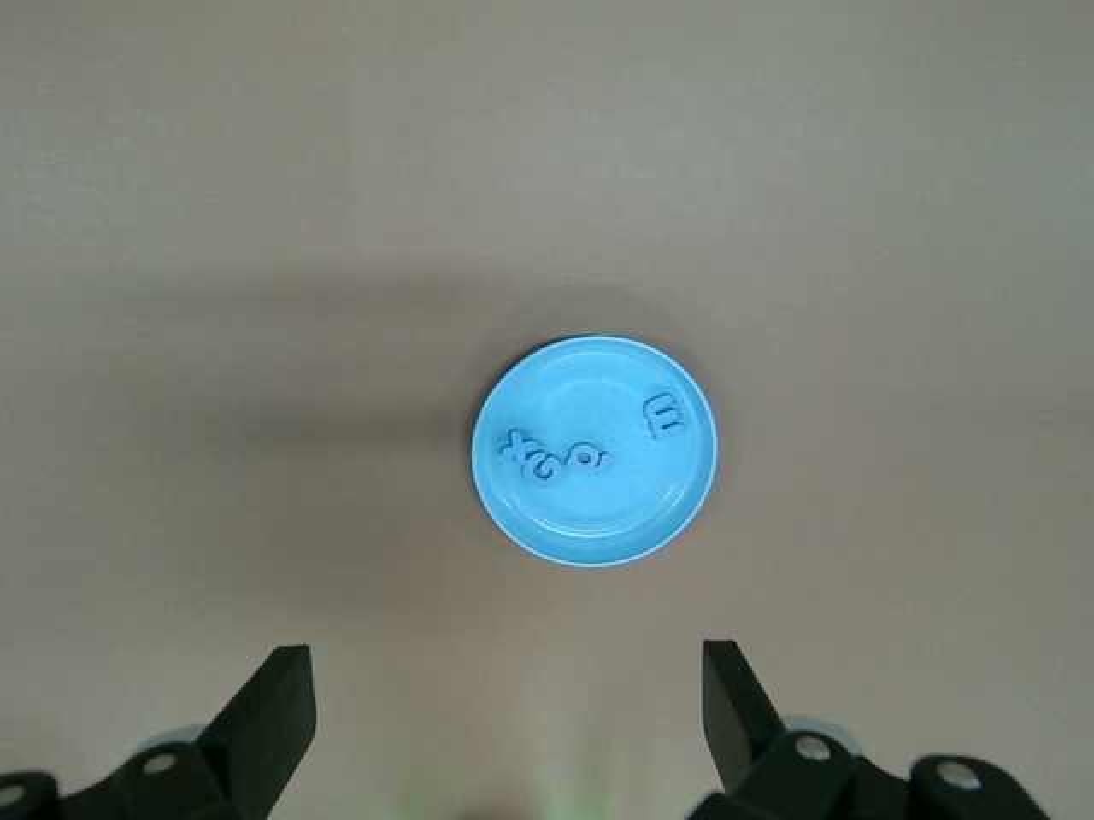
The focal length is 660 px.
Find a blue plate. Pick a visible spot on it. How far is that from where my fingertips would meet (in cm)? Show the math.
Where the fingertips would meet: pixel (507, 653), depth ≈ 16.4 cm
Blue plate: pixel (573, 521), depth ≈ 56.4 cm
Forward = object depth − fingertip depth = 56.4 − 16.4 = 40.0 cm
Right of the fingertips ≈ 3.0 cm
Down from the fingertips ≈ 3.3 cm
Distance = √(forward² + right² + down²) = √(40.0² + 3.0² + 3.3²) = 40.2 cm
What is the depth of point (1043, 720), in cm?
65.3
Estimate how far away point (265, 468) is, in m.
0.551
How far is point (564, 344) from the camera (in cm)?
50.6
